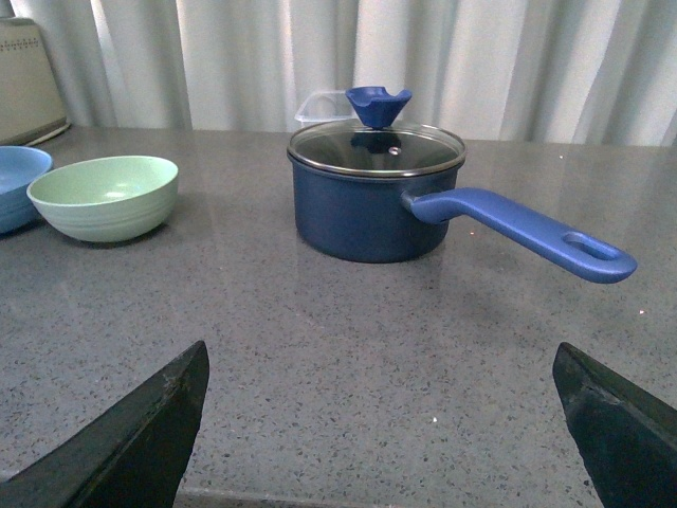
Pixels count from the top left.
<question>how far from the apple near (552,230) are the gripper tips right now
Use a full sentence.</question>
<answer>I can't find the apple in this picture.</answer>
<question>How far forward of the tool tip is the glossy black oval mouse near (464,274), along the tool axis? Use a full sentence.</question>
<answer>I can't tell, because I don't see any glossy black oval mouse.</answer>
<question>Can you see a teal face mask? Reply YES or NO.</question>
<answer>NO.</answer>
